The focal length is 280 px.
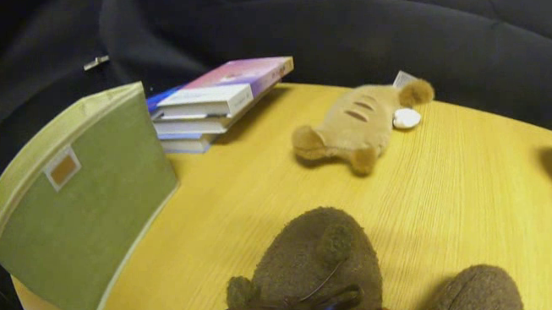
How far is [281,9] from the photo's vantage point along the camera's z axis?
0.61 metres

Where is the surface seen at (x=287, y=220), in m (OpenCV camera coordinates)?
(0.011, 0.080, 0.293)

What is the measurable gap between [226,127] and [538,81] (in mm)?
671

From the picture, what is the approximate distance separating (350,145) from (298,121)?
0.18 metres

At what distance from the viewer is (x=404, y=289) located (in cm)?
19.0

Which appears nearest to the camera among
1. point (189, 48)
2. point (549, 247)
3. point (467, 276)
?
point (467, 276)

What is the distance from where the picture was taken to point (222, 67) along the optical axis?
58.2 centimetres

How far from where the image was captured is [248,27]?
2.252ft

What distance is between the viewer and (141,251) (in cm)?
30.5

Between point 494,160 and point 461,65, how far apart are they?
12.70 inches

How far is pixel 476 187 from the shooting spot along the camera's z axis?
0.892ft

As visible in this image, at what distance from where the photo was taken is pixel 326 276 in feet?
0.40

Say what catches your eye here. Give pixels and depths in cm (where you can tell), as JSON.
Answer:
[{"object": "tan plush toy", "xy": [359, 126], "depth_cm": 33.5}, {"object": "pale wood-grain counter", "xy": [465, 210], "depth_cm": 24.7}, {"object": "green fabric storage box", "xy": [80, 207]}]

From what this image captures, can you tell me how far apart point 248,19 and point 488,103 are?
658 mm

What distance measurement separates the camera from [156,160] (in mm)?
346

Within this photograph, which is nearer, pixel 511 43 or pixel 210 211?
pixel 210 211

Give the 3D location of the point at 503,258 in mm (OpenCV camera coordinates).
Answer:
(214, 110, 182)

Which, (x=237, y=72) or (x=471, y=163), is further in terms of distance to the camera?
(x=237, y=72)
